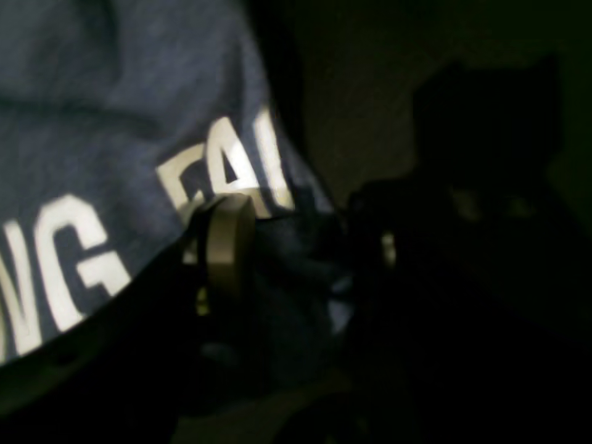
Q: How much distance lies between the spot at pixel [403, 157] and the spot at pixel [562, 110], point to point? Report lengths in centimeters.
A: roughly 5cm
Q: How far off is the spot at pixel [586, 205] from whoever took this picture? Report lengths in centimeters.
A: The depth is 12cm.
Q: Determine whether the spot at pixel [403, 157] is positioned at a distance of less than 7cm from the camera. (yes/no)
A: No.
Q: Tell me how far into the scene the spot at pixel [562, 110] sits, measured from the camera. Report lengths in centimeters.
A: 12cm or so.
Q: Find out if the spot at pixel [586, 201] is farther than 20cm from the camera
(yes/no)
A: No.
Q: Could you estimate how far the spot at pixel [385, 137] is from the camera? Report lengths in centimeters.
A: Close to 13cm.
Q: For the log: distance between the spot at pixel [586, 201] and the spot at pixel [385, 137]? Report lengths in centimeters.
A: About 7cm.
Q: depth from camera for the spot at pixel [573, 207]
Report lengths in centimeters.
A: I'd estimate 12cm.
